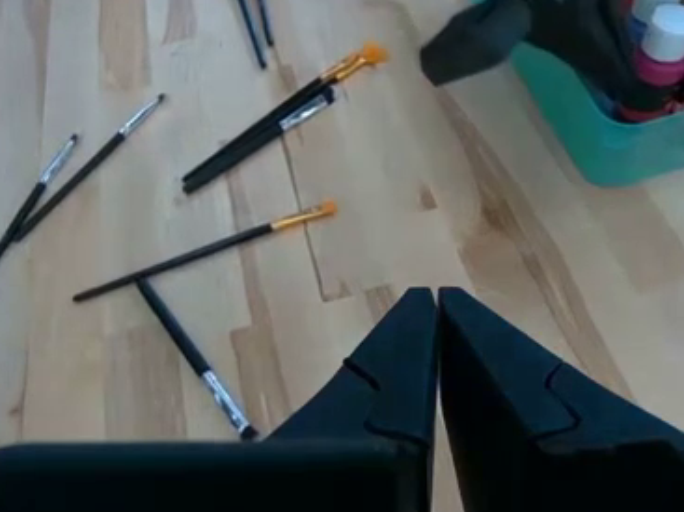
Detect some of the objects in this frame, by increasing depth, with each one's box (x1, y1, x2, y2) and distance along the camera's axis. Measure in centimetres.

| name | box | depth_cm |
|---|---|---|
| black paintbrush | [136, 279, 257, 441] | 34.5 |
| black paintbrush | [183, 86, 335, 194] | 42.4 |

